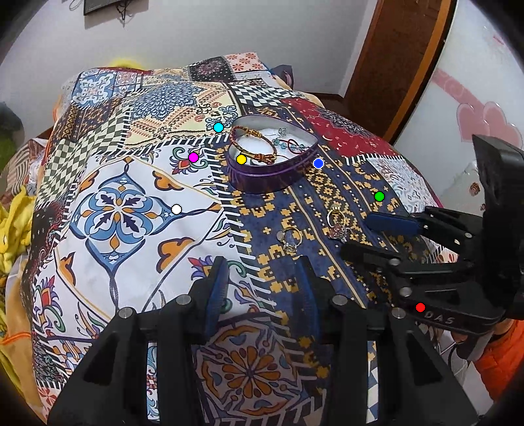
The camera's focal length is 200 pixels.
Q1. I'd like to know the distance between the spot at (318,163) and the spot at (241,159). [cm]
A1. 9.4 cm

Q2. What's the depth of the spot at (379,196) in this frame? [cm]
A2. Around 19.9 cm.

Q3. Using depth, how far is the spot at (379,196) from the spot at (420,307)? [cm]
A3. Close to 14.8 cm.

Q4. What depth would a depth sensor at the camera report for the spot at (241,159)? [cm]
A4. Roughly 19.1 cm.

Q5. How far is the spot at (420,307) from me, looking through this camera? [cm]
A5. 7.6 cm from the camera.

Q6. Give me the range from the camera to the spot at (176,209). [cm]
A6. Maybe 17.0 cm.

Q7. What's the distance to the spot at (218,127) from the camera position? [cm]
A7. About 24.6 cm.

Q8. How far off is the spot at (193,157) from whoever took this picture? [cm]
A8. That's 21.6 cm.

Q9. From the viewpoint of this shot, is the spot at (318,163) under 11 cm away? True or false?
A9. false

